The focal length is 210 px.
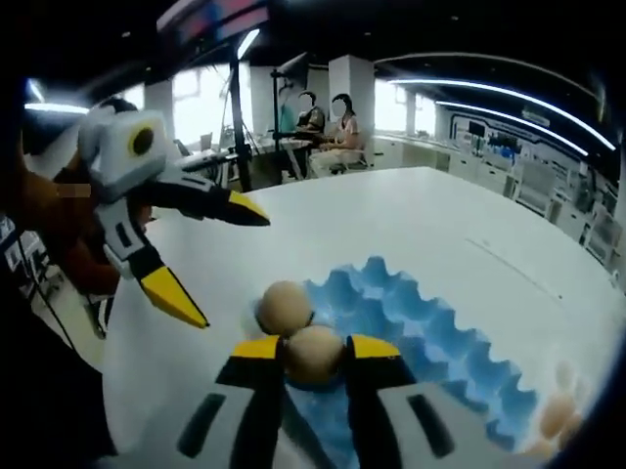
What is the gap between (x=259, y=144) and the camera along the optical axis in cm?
194.5

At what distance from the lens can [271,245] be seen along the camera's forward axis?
298 millimetres

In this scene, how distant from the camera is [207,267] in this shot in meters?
0.253

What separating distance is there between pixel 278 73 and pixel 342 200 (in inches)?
62.80

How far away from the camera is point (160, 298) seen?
0.306ft

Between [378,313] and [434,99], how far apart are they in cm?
713.2

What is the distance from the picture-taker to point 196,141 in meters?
3.168

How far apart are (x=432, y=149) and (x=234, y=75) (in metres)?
3.196

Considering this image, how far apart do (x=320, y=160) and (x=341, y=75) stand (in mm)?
2830

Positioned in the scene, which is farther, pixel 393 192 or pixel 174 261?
pixel 393 192

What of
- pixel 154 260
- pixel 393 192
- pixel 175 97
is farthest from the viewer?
pixel 175 97

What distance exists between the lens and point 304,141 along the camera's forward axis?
6.622ft

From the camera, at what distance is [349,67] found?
9.378 ft

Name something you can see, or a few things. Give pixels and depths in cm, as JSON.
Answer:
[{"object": "blue egg tray", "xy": [416, 322], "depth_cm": 13.3}]

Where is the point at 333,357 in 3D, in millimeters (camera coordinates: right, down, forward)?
(9, 62, 97)

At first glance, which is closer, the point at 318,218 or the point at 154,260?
the point at 154,260

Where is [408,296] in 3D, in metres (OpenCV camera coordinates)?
(0.088, 0.052, 0.176)

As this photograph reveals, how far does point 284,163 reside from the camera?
2.020 meters
